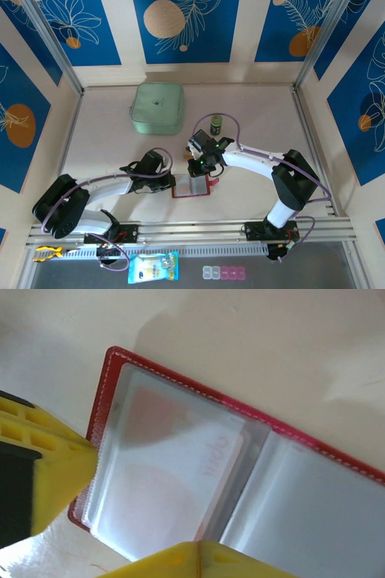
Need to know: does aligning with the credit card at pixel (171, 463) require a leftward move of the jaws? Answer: Yes.
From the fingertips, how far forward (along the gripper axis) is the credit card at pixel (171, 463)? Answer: About 6.1 cm.
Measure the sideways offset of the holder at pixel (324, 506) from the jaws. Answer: 4.8 cm right.
